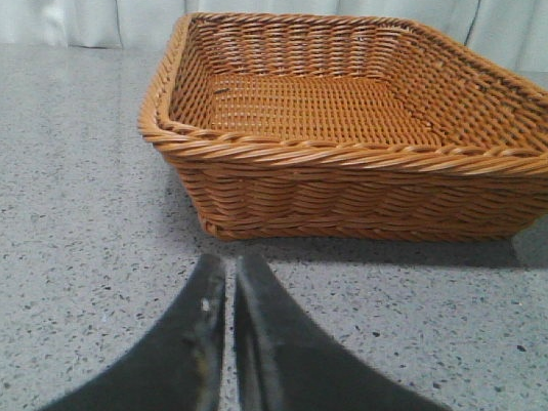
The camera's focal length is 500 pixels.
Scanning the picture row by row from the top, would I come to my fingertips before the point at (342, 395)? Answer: Yes.
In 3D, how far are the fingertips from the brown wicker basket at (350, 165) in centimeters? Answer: 11.6 centimeters.
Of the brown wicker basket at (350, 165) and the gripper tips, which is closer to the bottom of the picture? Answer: The gripper tips.
